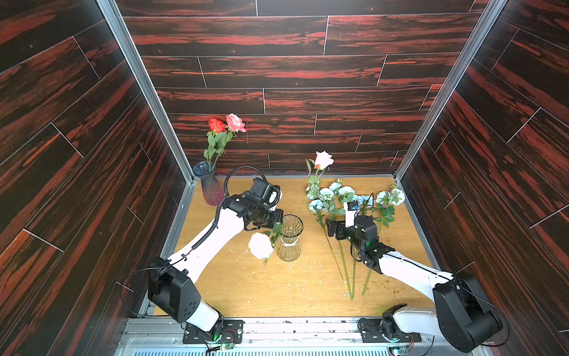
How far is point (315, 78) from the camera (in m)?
0.833
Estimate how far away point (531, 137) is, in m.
0.582
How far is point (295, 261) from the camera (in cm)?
91.3
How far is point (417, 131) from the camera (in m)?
1.035
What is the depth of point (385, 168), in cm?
124.8
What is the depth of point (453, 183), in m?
0.851
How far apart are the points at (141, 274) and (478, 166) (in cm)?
129.5
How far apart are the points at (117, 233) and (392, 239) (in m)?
1.079
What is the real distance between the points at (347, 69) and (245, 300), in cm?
95.2
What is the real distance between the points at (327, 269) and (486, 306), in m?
0.517
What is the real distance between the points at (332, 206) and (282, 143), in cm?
39.2
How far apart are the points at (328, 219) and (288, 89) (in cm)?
54.0
